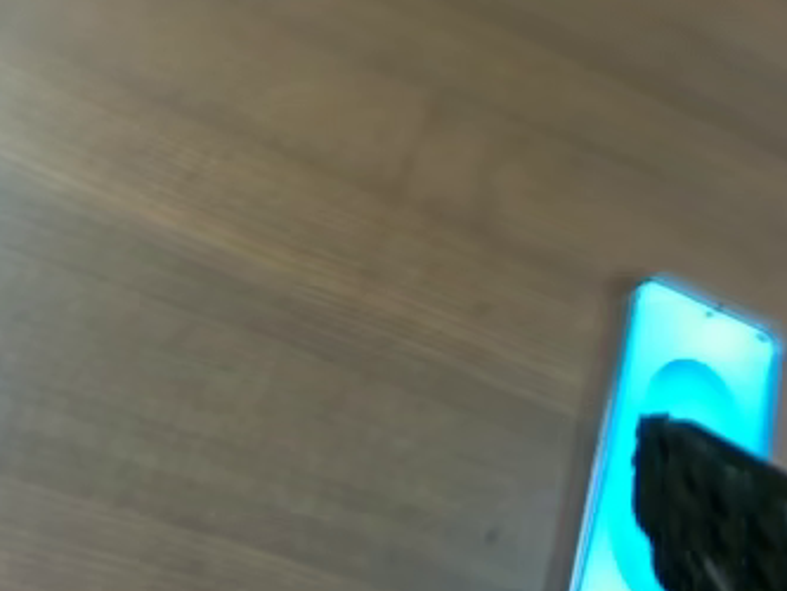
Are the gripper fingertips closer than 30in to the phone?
Yes
